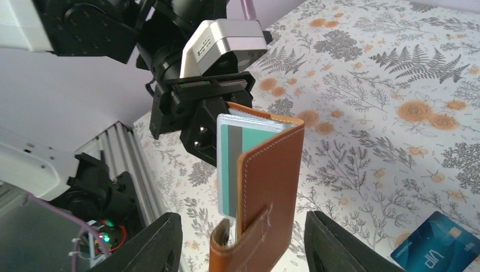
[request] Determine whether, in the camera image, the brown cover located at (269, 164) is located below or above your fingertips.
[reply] The brown cover located at (269, 164) appears above the fingertips in the camera image.
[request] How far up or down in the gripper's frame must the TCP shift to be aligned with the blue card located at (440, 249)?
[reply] It's 16.6 cm down in the gripper's frame.
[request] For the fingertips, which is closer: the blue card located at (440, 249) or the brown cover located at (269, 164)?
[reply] That would be the brown cover.
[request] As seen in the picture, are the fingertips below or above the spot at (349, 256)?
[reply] In the picture, the fingertips are above the spot at (349, 256).
